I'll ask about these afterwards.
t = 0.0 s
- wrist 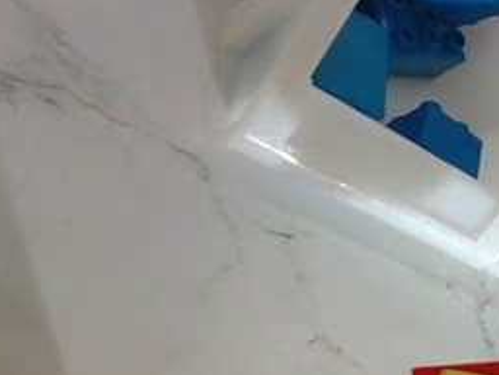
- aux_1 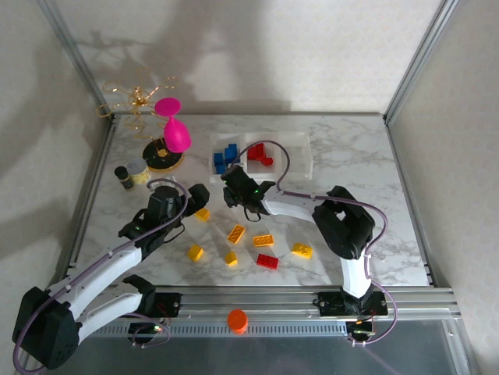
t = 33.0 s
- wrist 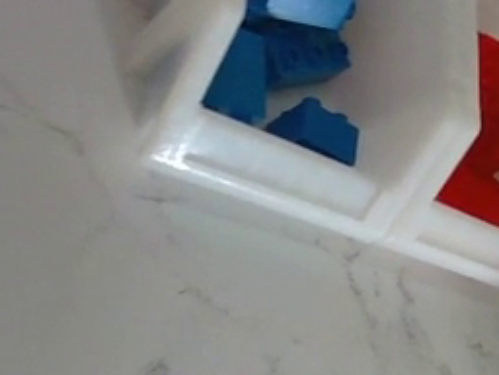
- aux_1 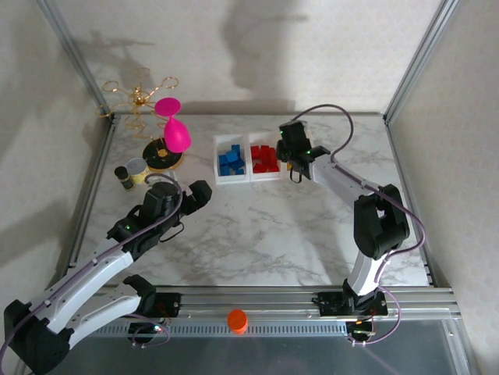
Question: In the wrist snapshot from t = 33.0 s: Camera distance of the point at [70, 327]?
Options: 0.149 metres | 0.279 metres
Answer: 0.279 metres

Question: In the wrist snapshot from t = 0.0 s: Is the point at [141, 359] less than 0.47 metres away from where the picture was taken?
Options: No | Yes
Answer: Yes

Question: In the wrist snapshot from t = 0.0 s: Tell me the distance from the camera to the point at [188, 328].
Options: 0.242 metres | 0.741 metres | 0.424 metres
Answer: 0.242 metres

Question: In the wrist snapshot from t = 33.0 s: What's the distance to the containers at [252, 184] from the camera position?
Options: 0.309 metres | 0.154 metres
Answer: 0.309 metres

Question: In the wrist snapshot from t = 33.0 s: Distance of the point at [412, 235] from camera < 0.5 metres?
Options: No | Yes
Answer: Yes

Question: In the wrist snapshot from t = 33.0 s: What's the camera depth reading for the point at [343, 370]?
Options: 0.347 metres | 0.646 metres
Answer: 0.347 metres

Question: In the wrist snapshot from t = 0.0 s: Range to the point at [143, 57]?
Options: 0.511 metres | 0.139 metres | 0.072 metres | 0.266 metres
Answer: 0.266 metres

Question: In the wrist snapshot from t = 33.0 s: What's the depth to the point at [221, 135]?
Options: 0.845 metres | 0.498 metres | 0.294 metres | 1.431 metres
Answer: 0.294 metres

